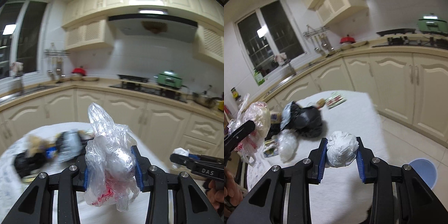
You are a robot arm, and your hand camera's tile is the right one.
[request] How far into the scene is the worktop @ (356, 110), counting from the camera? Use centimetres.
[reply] 30.6
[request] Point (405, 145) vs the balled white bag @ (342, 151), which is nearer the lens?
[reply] balled white bag @ (342, 151)
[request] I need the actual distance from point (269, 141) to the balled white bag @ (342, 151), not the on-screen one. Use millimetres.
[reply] 349
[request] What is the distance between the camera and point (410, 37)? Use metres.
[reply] 0.462
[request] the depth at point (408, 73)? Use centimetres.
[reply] 58.4
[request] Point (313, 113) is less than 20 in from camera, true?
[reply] yes
